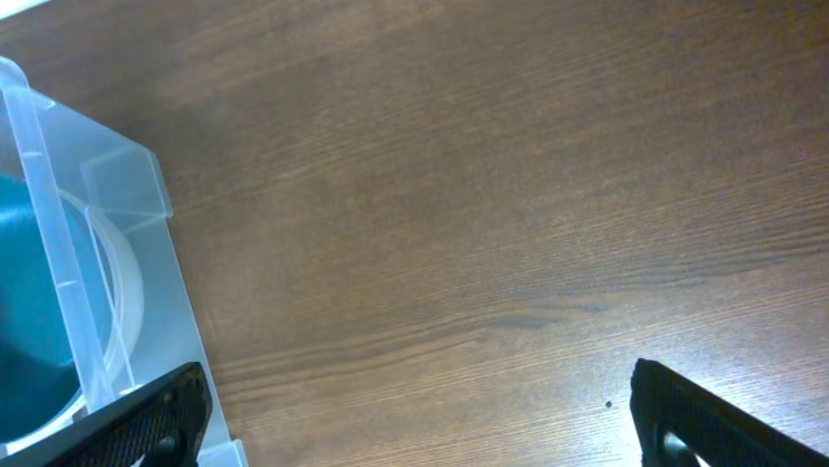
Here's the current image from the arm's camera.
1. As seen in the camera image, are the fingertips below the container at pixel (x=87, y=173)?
Yes.
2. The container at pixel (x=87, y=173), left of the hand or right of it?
I'd say left.
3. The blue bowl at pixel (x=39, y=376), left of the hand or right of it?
I'd say left.
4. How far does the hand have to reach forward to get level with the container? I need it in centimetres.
About 21.8 centimetres.
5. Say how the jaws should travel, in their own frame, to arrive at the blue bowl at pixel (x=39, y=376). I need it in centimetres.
Go 31.7 centimetres left, 18.8 centimetres down and 19.7 centimetres forward.
